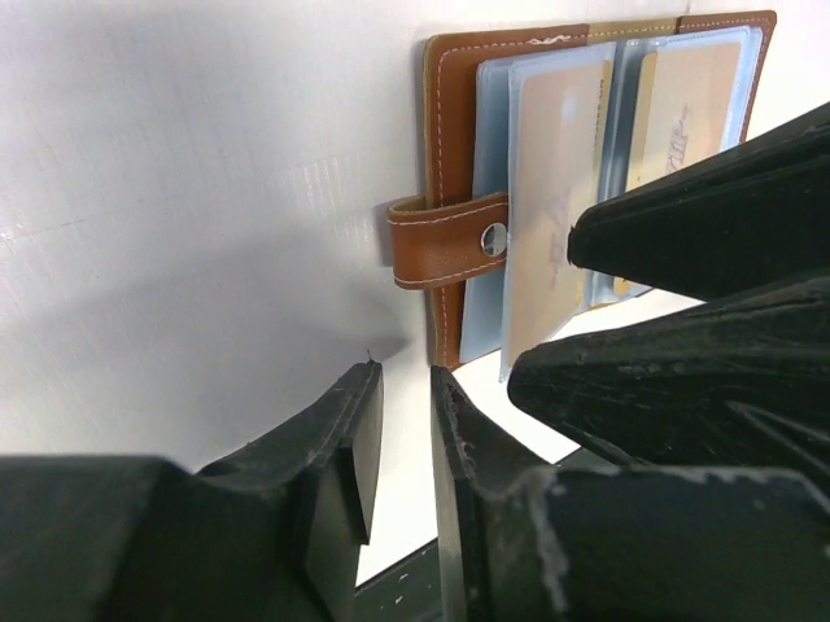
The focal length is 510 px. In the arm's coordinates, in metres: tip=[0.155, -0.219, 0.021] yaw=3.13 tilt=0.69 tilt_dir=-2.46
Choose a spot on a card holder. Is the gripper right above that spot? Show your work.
Card holder: pixel (438, 230)
Where the gripper would land: (381, 349)
Gap right in the image: about 0.011 m
Gap up in the image: about 0.041 m
Image right, in the arm's axes = (cos(yaw), sin(yaw)) = (cos(3.13), sin(3.13)) = (-1.000, 0.012)
Image up, in the arm's axes = (-sin(yaw), cos(yaw)) = (-0.012, -1.000)
Move = gap right * image right + gap up * image up = 0.011 * (-1.000, 0.012) + 0.041 * (-0.012, -1.000) = (-0.011, -0.041) m
New position = tip + move = (0.155, -0.219) + (-0.011, -0.041) = (0.144, -0.260) m
Length of the move = sqrt((-0.011)^2 + (-0.041)^2) = 0.042 m
Lined up (within 0.02 m)? 0.042 >= 0.02, so no
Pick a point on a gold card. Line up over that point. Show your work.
Gold card: pixel (563, 110)
Where the gripper would land: (381, 349)
Gap right in the image: about 0.052 m
Gap up in the image: about 0.069 m
Image right, in the arm's axes = (cos(yaw), sin(yaw)) = (cos(3.13), sin(3.13)) = (-1.000, 0.012)
Image up, in the arm's axes = (-sin(yaw), cos(yaw)) = (-0.012, -1.000)
Move = gap right * image right + gap up * image up = 0.052 * (-1.000, 0.012) + 0.069 * (-0.012, -1.000) = (-0.053, -0.068) m
New position = tip + move = (0.155, -0.219) + (-0.053, -0.068) = (0.102, -0.287) m
Length of the move = sqrt((-0.053)^2 + (-0.068)^2) = 0.086 m
Lined up before moving (within 0.02 m)? 0.086 >= 0.02, so no
